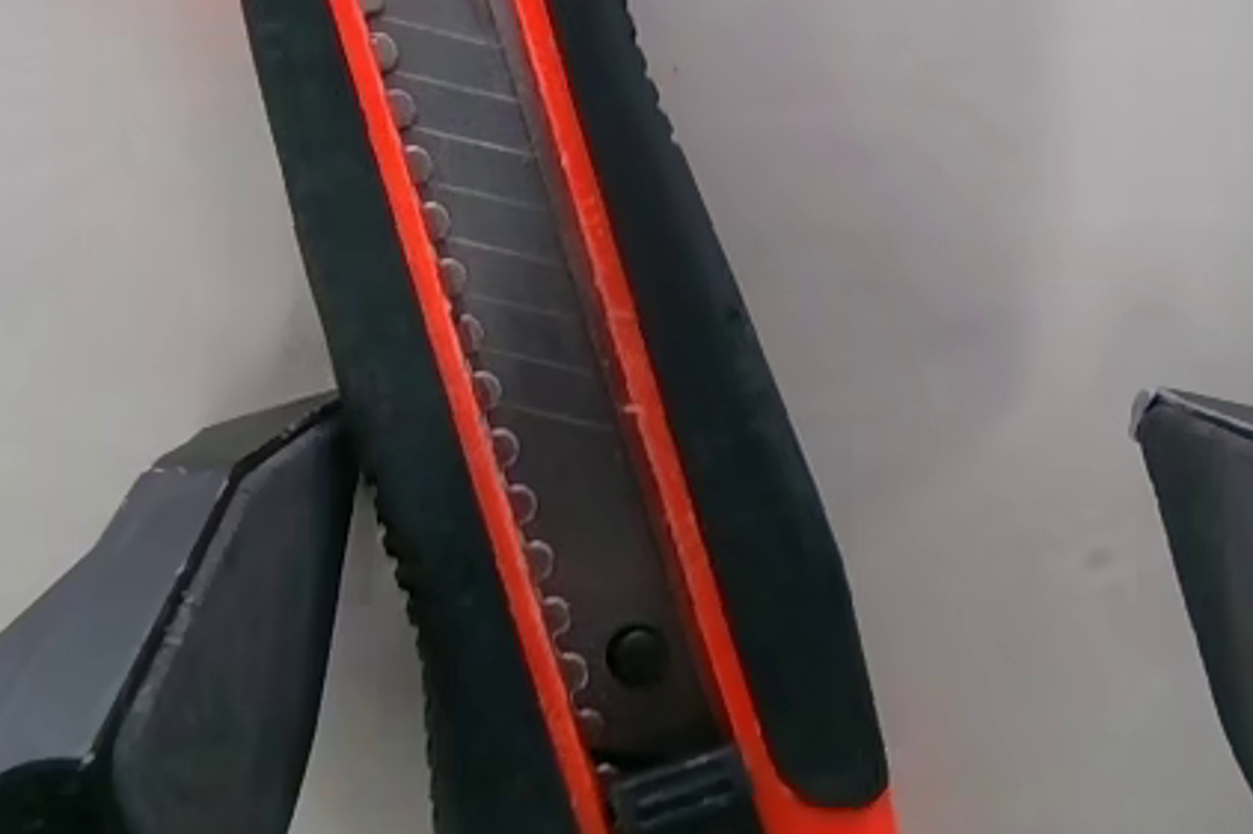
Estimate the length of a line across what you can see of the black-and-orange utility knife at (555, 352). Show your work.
Actual span ≈ 3.1 cm
Opposite edges: (347, 400), (743, 310)
Apparent span = √((743 - 347)² + (400 - 310)²) = 406 px
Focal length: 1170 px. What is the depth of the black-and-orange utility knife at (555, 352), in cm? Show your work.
Depth = focal length × actual span / apparent span = 1170 × 3.1 / 406 = 8.9 cm
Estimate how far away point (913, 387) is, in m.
0.112
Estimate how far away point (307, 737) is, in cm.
8.5
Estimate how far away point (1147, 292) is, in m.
0.115
